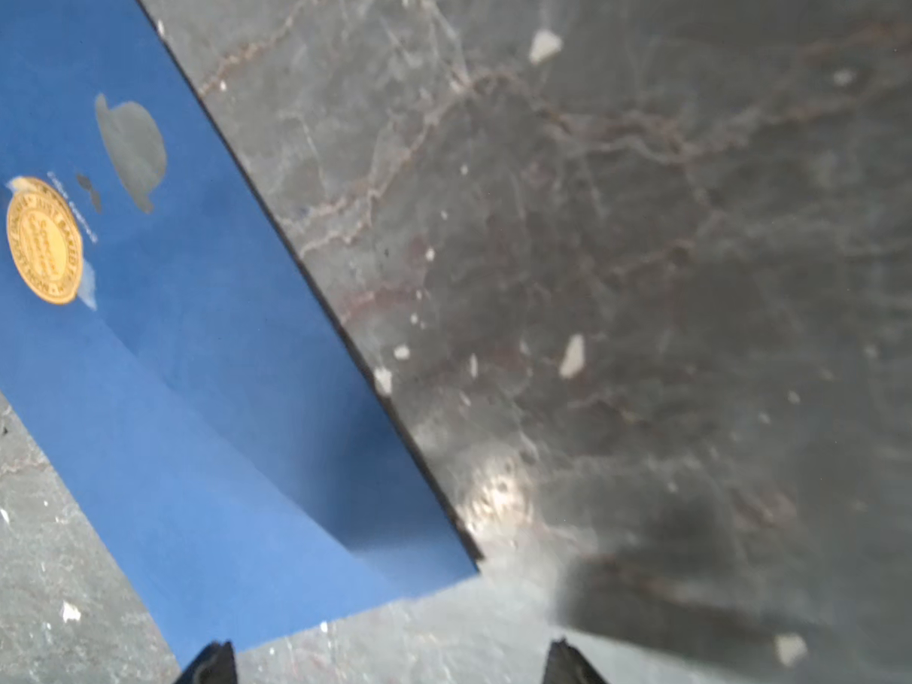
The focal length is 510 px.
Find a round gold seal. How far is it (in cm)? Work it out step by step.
Pixel: (44, 238)
Edge pixels: (45, 183), (45, 299)
Apparent size = 299 - 183 = 116 px
Actual size ≈ 2.7 cm
Depth = focal length · actual size / apparent size = 510 · 2.7 / 116 = 11.9 cm
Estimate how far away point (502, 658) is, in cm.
11.2
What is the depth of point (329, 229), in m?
0.096
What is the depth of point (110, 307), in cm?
12.3
